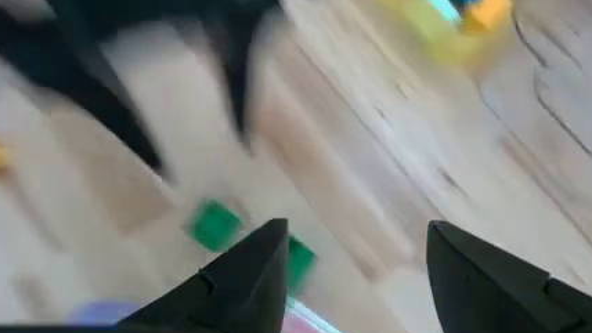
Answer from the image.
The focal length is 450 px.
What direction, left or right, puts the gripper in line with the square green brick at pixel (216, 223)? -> Left
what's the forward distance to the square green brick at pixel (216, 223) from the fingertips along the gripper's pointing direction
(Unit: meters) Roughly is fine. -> 0.20 meters
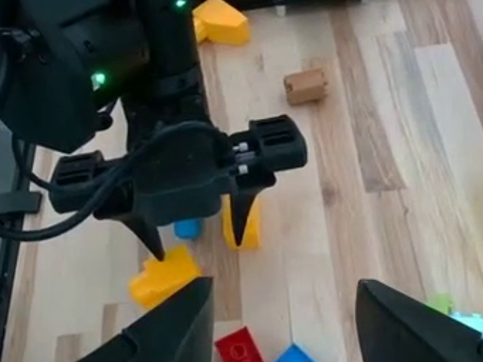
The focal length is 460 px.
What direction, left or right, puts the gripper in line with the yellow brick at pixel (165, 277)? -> Left
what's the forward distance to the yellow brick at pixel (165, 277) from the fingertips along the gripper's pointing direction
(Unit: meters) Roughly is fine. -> 0.27 meters
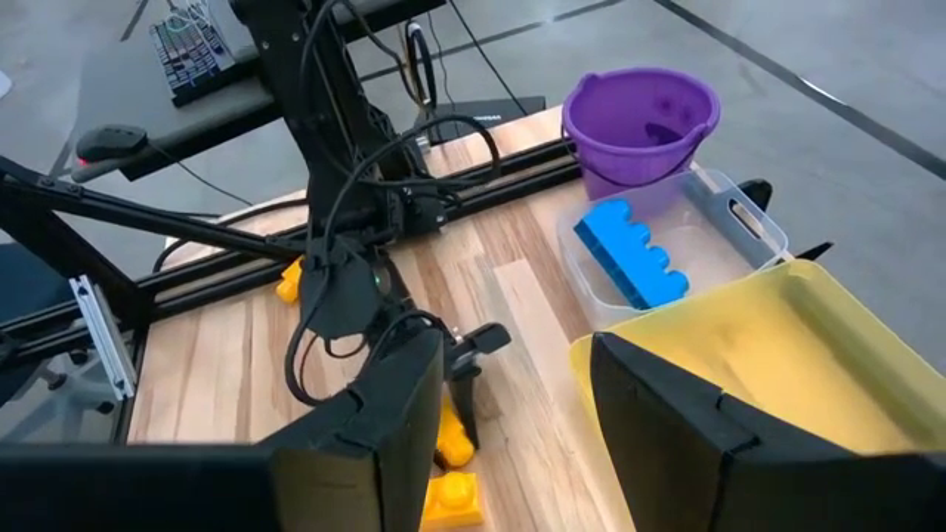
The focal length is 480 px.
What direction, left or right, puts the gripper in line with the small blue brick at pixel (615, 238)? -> Right
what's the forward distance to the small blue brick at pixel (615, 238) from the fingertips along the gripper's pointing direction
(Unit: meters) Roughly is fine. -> 0.40 meters
